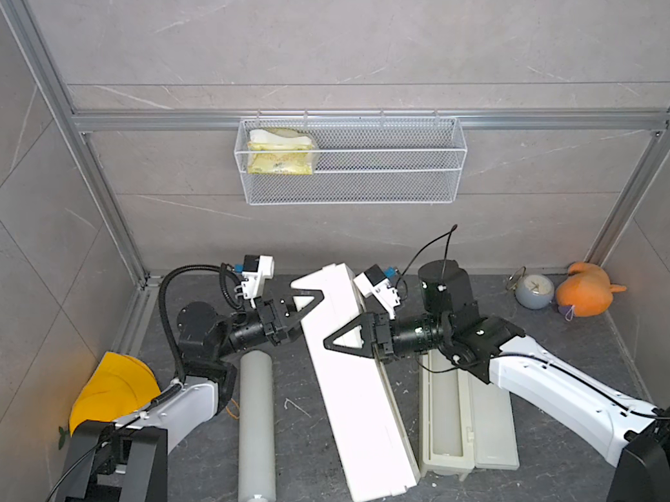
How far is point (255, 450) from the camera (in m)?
0.88
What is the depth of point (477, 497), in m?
0.87
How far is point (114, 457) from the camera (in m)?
0.51
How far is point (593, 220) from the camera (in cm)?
114.5
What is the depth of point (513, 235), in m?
1.17
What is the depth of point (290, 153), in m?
0.88
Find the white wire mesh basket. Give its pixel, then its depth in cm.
(304, 161), 87.8 cm
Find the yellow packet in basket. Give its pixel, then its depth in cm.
(290, 152), 88.3 cm
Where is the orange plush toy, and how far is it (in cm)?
(588, 289), 109.0 cm
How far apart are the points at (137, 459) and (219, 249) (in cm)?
80.3
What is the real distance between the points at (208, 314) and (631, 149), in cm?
94.0
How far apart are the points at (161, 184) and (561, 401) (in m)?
0.93
